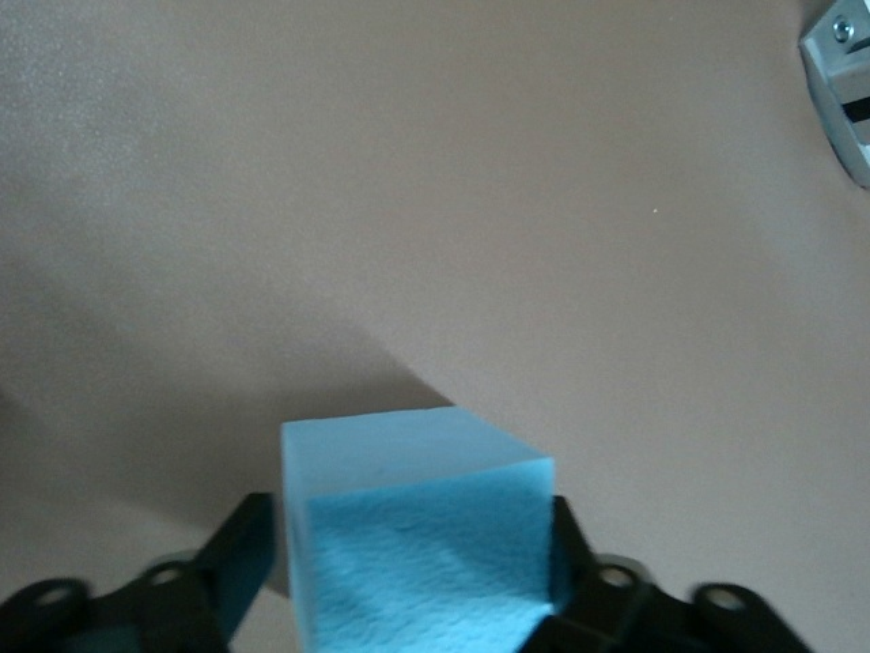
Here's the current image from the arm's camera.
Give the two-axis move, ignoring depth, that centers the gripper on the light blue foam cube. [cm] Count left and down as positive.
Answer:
-0.7, -2.9
